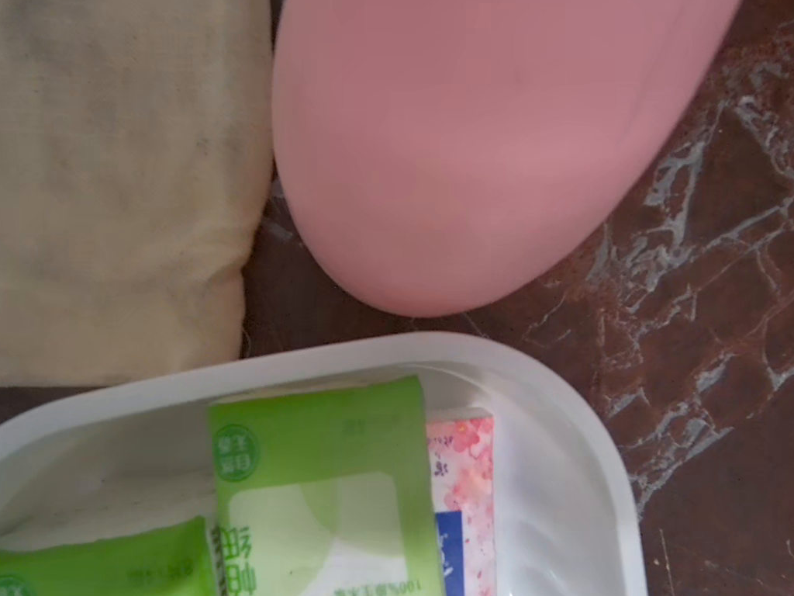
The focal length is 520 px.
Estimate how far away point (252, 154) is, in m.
0.158
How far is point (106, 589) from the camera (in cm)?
11.3
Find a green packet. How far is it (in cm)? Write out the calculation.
Pixel: (326, 542)
Opposite edges: (222, 563), (437, 537)
Apparent size = √((437 - 222)² + (563 - 537)²) = 217 px
Real size ≈ 5.1 cm
Depth = focal length · real size / apparent size = 520 · 5.1 / 217 = 12.2 cm
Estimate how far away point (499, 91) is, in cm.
6.2
